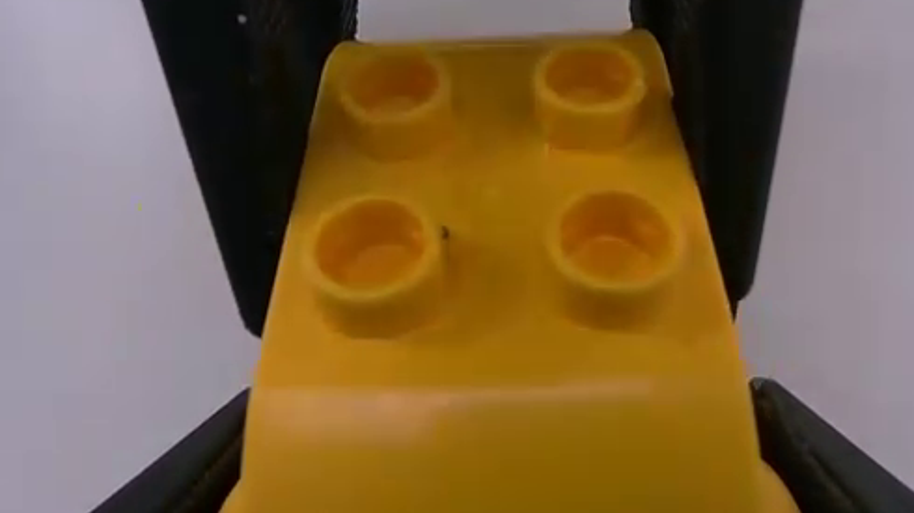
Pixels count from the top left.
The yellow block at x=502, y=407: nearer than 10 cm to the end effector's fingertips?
Yes.

